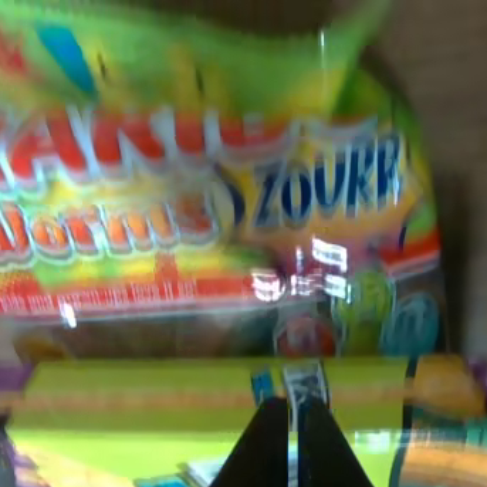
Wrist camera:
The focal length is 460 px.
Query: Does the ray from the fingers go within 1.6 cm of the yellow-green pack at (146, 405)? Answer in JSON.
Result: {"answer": false}
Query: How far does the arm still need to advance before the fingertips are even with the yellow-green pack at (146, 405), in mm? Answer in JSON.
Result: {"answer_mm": 16}
